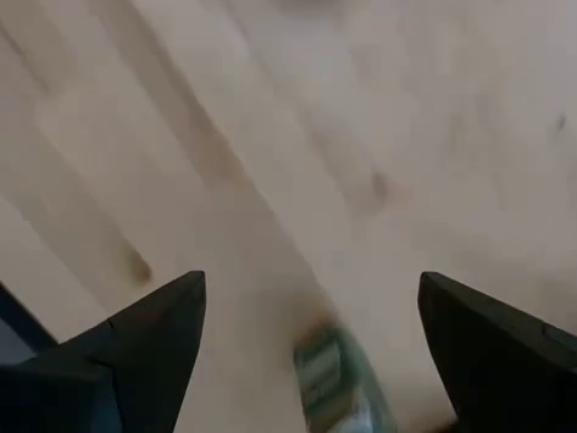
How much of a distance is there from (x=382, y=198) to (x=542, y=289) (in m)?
0.15

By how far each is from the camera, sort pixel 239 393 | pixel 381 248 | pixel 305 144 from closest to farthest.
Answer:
pixel 305 144, pixel 381 248, pixel 239 393

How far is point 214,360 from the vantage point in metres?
0.30

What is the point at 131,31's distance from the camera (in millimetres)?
230

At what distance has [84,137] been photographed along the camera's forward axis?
9.60 inches

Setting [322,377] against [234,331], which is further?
[234,331]

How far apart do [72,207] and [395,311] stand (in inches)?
9.53

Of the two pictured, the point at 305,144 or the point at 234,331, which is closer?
the point at 305,144

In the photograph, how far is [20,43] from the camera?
0.738 feet

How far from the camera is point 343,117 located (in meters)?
0.26

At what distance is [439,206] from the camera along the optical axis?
0.28m

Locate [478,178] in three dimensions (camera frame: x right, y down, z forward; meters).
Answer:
(0.132, -0.026, 0.279)

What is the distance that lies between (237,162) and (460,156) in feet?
0.50

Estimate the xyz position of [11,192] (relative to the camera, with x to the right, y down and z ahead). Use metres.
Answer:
(-0.179, -0.016, 0.249)

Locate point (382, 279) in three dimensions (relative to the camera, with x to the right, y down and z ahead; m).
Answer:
(0.069, 0.047, 0.294)

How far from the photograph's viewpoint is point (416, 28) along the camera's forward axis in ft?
0.81

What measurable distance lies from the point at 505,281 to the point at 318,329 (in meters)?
0.15

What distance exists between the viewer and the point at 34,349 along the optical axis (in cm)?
28.2

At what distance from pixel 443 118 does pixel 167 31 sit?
0.600 feet

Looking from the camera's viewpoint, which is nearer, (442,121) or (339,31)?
(339,31)

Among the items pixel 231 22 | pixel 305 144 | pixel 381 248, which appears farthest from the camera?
pixel 381 248

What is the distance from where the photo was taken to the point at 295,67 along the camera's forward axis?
24.6 centimetres

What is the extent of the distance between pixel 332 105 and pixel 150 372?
0.22m
